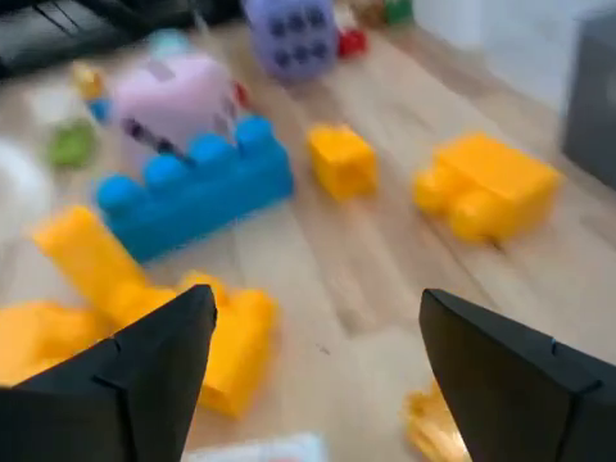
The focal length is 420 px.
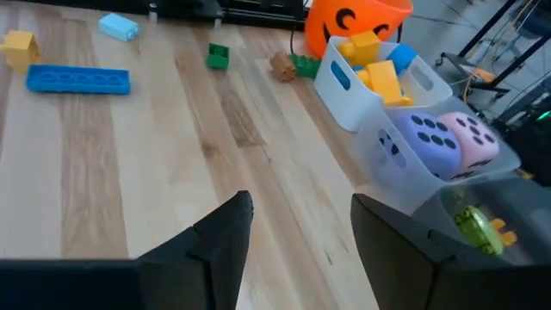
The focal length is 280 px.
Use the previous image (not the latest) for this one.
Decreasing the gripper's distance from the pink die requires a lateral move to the left.
